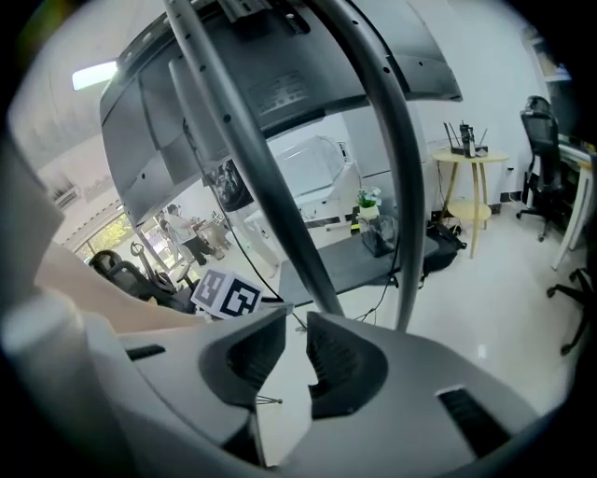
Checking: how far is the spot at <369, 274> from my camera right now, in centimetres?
32.6
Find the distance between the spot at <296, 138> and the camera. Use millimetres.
1092
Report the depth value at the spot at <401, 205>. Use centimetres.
20.4
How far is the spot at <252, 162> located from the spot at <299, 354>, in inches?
39.9
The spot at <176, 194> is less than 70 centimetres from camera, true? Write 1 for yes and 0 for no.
1
